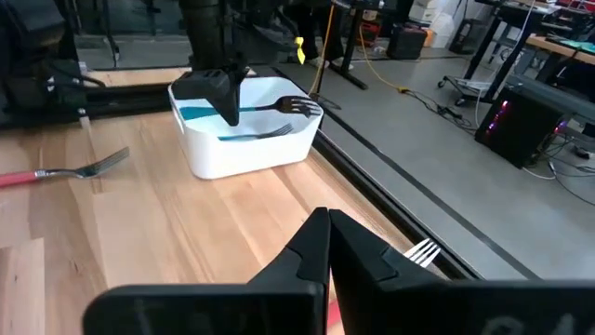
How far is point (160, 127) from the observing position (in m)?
0.479

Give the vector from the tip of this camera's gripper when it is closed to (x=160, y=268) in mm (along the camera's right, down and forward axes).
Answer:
(-150, 80, 183)

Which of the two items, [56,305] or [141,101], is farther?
[141,101]

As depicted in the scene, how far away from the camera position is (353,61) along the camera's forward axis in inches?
149.73

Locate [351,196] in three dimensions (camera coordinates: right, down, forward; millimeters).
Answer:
(70, 41, 430)

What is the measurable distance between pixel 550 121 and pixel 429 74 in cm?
196.6

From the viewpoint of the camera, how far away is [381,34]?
441.6 centimetres

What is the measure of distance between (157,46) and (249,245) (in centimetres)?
338.3

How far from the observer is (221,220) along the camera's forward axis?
0.354 meters

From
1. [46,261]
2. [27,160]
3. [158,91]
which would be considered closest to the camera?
[46,261]

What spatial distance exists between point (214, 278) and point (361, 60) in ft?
13.033

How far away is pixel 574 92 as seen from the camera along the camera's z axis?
2.321m

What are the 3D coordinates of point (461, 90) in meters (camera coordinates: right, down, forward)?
(1.717, -0.834, 3.241)

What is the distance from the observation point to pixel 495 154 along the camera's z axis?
2546mm

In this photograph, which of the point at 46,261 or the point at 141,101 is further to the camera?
the point at 141,101

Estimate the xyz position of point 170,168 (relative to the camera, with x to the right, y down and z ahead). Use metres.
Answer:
(-0.179, 0.001, 0.407)

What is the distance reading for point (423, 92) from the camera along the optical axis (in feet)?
11.057

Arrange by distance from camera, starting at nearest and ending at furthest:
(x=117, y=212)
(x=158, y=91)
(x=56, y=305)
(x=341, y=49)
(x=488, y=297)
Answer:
(x=488, y=297) < (x=56, y=305) < (x=117, y=212) < (x=158, y=91) < (x=341, y=49)

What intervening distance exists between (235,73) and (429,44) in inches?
219.07

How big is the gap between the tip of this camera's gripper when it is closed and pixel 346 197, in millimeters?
322

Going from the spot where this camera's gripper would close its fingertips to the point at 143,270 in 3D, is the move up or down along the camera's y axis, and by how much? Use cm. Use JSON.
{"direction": "down", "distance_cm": 8.0}

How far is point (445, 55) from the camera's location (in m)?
4.883

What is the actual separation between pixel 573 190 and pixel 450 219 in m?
1.331

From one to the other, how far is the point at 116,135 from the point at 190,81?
0.205 m

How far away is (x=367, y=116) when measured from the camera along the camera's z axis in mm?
2654

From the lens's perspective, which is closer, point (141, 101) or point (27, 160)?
point (27, 160)

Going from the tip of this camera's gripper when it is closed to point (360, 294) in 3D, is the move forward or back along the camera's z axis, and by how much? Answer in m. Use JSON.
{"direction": "back", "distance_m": 0.041}
